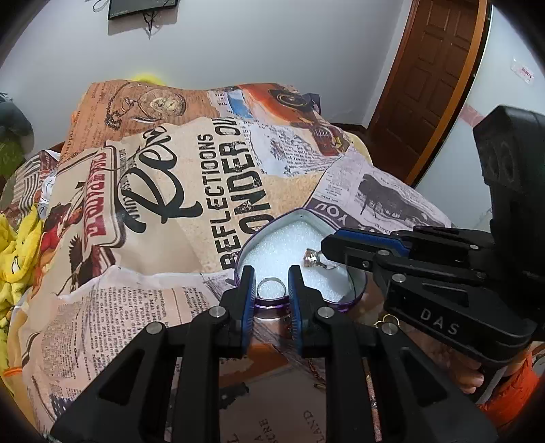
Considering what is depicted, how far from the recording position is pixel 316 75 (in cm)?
134.0

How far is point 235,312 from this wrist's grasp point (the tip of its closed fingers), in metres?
0.053

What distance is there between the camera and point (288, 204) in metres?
0.243

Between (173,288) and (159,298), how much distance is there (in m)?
0.016

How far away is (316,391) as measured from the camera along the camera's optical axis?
0.101 m

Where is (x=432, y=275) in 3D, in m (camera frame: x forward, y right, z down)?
(0.078, 0.078, 0.027)

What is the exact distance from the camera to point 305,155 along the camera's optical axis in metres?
0.342

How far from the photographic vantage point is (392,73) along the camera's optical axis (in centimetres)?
139.6

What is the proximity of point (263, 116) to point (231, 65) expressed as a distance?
89.8 centimetres

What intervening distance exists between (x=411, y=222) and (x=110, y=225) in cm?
36.0

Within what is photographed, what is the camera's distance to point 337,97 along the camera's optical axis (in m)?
1.593

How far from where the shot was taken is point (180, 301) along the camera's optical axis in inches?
5.05

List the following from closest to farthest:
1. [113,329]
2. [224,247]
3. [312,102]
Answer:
1. [113,329]
2. [224,247]
3. [312,102]

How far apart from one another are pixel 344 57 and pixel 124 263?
1.914 meters

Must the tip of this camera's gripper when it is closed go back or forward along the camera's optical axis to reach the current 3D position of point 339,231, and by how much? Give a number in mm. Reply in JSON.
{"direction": "forward", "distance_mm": 21}

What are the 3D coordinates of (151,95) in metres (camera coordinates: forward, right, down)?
(0.397, -0.312, -0.318)

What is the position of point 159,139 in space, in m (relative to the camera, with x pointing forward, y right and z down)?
(0.263, -0.170, -0.120)

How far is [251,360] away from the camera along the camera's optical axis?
0.359 ft

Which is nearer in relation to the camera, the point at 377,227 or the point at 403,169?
the point at 377,227

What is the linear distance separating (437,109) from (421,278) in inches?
75.77

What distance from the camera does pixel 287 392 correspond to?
0.314ft

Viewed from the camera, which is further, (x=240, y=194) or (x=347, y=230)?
(x=240, y=194)

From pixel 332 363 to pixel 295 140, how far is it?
364mm

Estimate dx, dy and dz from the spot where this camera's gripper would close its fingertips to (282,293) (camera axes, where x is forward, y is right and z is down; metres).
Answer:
(0.010, 0.007, 0.016)

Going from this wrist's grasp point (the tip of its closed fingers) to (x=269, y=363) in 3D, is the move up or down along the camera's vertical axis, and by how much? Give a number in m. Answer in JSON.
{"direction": "down", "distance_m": 0.057}

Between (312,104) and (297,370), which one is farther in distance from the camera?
(312,104)

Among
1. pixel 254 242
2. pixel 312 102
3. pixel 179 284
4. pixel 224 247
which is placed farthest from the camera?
pixel 312 102
